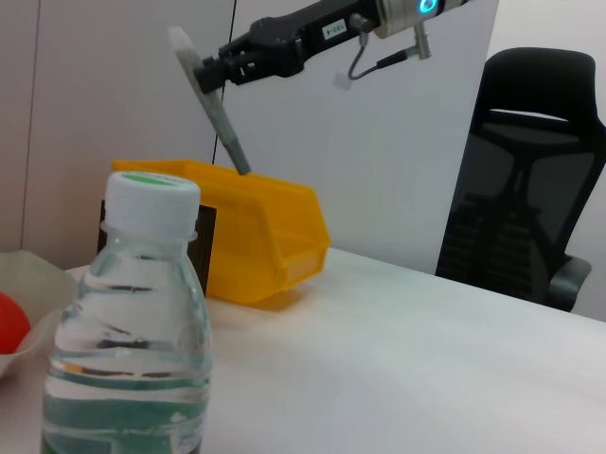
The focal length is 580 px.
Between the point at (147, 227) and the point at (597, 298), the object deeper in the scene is the point at (597, 298).
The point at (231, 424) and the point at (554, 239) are 145.3 centimeters apart.
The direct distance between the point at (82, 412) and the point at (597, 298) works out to 189.6 centimeters.
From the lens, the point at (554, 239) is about 161.8 centimeters away.
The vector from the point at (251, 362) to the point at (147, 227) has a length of 30.6 centimeters.
